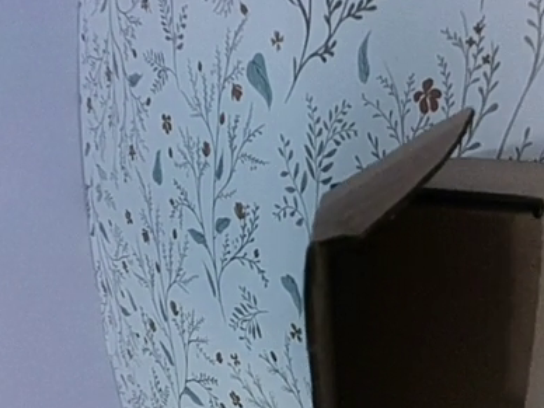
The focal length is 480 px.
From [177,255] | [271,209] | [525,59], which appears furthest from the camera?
[177,255]

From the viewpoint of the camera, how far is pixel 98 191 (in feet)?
1.77

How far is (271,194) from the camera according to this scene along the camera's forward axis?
289 mm

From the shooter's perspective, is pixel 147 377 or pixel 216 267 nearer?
pixel 216 267

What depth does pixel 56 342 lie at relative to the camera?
611 mm

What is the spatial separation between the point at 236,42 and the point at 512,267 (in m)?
0.24

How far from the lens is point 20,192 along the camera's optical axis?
53.1 centimetres

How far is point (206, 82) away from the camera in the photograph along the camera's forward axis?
1.058 ft

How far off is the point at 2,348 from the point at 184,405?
0.28 meters

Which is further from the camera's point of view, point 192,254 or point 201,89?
point 192,254

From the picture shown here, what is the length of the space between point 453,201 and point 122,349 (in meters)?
0.60

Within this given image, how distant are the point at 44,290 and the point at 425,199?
602mm

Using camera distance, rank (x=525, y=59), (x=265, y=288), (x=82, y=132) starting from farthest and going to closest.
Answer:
(x=82, y=132) > (x=265, y=288) > (x=525, y=59)

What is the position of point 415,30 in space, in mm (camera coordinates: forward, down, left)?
(192, -76, -60)

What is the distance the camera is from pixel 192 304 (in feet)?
1.33

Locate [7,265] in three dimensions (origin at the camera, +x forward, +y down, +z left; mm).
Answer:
(541, 70, 336)

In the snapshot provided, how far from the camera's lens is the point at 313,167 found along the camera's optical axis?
257 mm

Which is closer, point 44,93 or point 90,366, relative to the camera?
point 44,93

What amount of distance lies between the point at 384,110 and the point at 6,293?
539 mm

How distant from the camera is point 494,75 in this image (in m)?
0.17

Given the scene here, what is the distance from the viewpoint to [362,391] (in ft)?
0.33

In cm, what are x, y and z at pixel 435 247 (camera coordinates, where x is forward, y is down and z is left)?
(9.3, 0.9, -3.3)

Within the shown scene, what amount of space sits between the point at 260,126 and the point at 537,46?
171 millimetres
